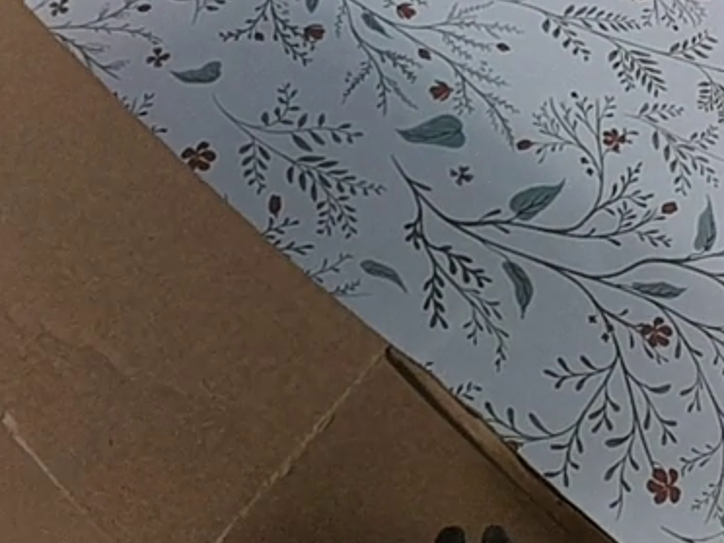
> does pixel (252, 495) sit closer to the lens than pixel (199, 43) does
(yes/no)
Yes
> does pixel (668, 51) sit closer to the lens than pixel (34, 144) does
(yes/no)
No
> does pixel (427, 65) sit closer to the lens than pixel (193, 499) does
(yes/no)
No
> what depth is pixel (47, 69) at
Roughly 129 mm from the viewpoint.
> What distance separates pixel (668, 51) from pixel (252, 495)?
~356 mm
